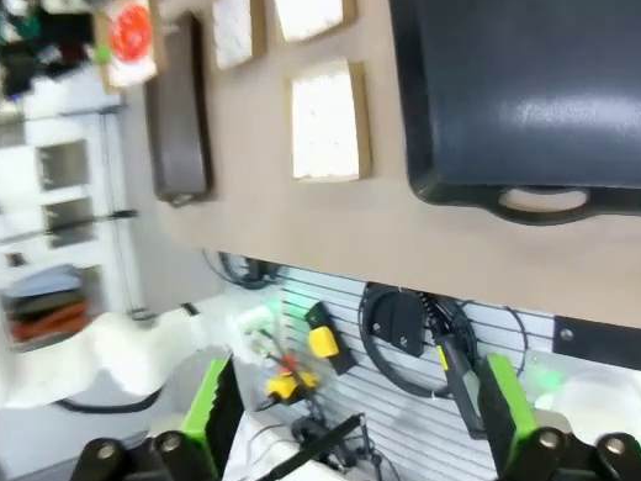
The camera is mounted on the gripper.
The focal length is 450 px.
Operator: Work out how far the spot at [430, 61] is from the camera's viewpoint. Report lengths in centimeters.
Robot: approximately 43.0 cm
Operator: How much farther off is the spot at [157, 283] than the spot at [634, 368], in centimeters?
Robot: approximately 324.4 cm
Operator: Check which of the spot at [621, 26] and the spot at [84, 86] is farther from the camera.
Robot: the spot at [84, 86]
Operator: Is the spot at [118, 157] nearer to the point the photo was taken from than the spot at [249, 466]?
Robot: no
